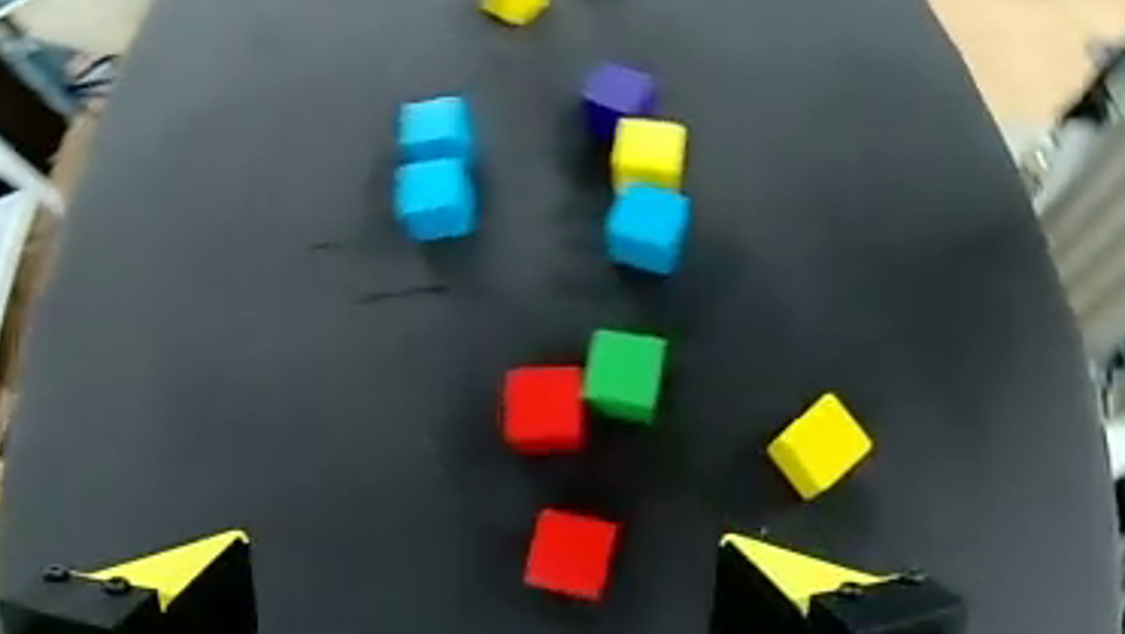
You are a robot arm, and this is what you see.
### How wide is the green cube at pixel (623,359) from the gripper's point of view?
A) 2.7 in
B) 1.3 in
B

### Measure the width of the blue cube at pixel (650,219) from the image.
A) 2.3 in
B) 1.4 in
B

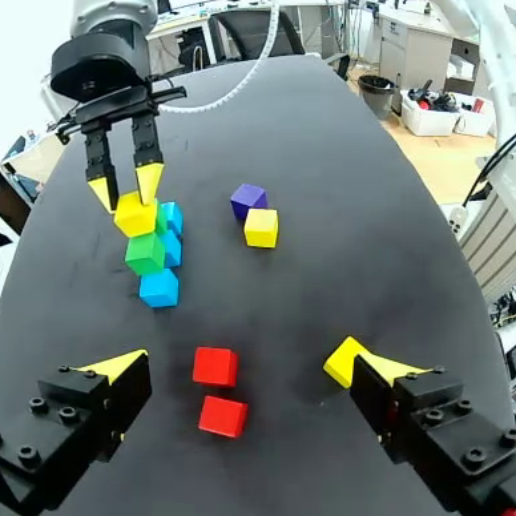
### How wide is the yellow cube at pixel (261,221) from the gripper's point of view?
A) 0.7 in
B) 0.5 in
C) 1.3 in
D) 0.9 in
C

